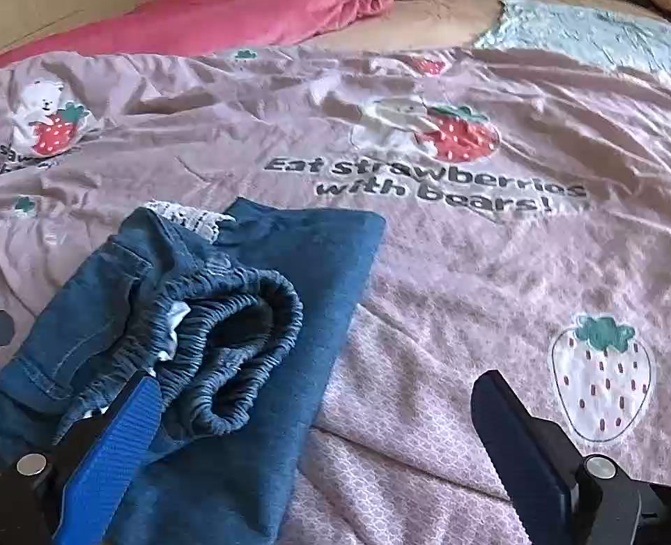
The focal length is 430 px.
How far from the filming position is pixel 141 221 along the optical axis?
0.265 m

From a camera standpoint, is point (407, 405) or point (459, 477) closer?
point (459, 477)

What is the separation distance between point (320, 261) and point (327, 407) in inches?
3.25

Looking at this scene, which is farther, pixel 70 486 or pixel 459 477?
pixel 459 477

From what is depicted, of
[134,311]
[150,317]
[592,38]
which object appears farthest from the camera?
[592,38]

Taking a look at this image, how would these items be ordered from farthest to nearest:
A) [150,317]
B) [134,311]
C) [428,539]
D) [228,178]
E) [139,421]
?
[228,178] → [134,311] → [150,317] → [428,539] → [139,421]

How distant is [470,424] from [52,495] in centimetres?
16.4

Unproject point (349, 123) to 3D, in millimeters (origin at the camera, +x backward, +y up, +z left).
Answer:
(-418, 151, -15)

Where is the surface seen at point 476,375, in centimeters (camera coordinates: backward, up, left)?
(-19.3, -4.9, -6.7)

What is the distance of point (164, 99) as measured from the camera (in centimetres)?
54.9

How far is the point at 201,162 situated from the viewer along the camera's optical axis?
0.402m

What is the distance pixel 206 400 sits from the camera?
161mm

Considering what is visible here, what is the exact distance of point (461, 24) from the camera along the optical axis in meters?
0.825

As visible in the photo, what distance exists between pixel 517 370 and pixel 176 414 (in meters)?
0.157

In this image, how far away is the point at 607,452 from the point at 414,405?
0.313ft

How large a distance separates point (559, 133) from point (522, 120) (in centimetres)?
4.5

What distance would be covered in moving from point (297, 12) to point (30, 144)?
621 millimetres

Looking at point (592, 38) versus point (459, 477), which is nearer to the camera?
point (459, 477)

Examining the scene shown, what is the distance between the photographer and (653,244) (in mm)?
231

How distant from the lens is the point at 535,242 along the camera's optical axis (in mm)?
264

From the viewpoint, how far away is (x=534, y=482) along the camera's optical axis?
0.074 m

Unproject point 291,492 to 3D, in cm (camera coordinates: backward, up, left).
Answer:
(-16.7, -9.5, 1.8)

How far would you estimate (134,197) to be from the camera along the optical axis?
0.385 metres
